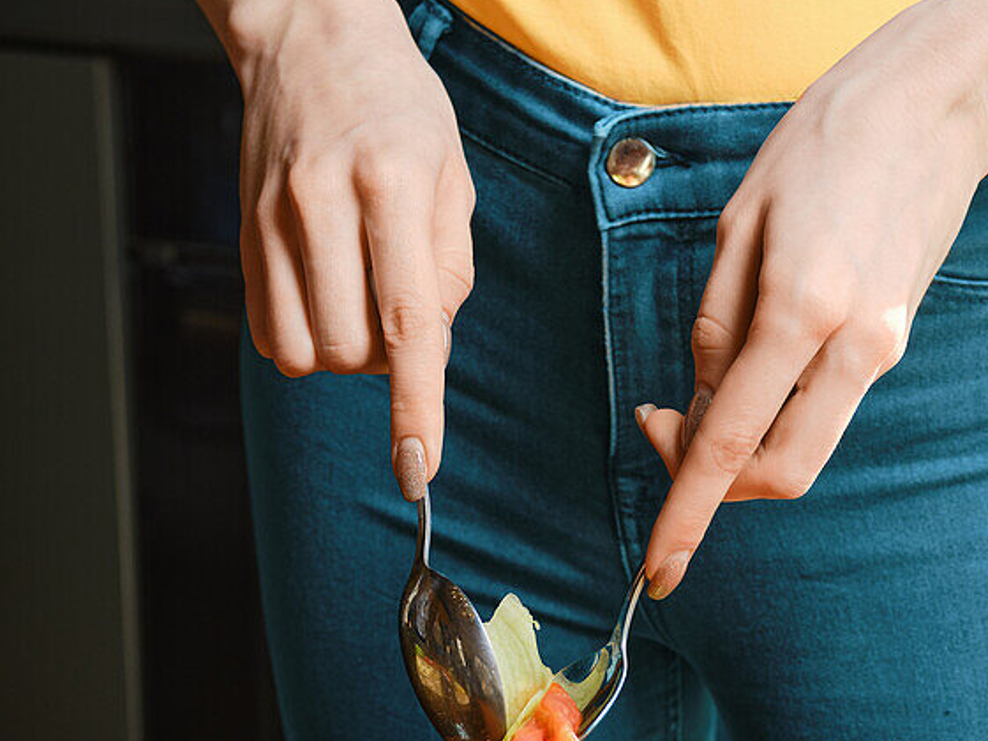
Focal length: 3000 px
* **the spot at pixel (614, 350) camera depth (m):** 1.2
* **the spot at pixel (688, 59) depth (m):** 1.2
* **sensor-to-metal spoon at (449, 655) distance (m):** 1.1
* **the metal fork observed depth (m):** 1.1
* **the spot at pixel (471, 512) distance from viewpoint (m):** 1.3
* **the spot at pixel (283, 457) depth estimate (m):** 1.3
